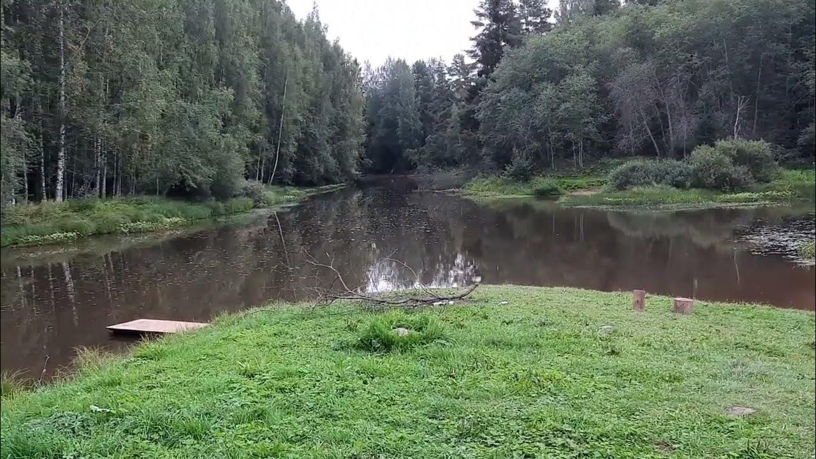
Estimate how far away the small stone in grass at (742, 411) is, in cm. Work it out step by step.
Edges: (726, 411), (754, 412)
Actual span ≈ 20.4 cm
Span in pixels = √((754 − 726)² + (412 − 411)²) = 28 px
Focal length ≈ 540 px
Depth = focal length × actual span ÷ span in pixels = 540 × 20.4 ÷ 28 = 393.4 cm
